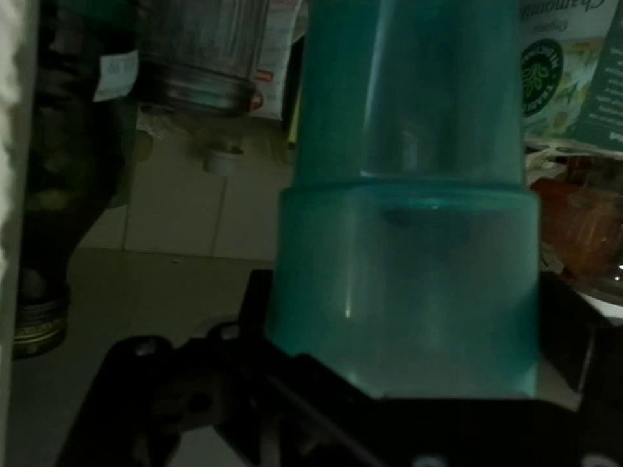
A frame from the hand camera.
the teal cup at (408, 227) to the surface at (596, 252) straight line: 21.7 centimeters.
further back: the surface at (574, 417) or the teal cup at (408, 227): The teal cup at (408, 227).
the dark bottle at (76, 150) distance from viewpoint: 15.9 centimeters.
estimated depth of the surface at (278, 183): 45.8 centimeters.
range to the surface at (230, 124): 39.1 centimeters.
the surface at (47, 177) depth: 15.6 centimeters.
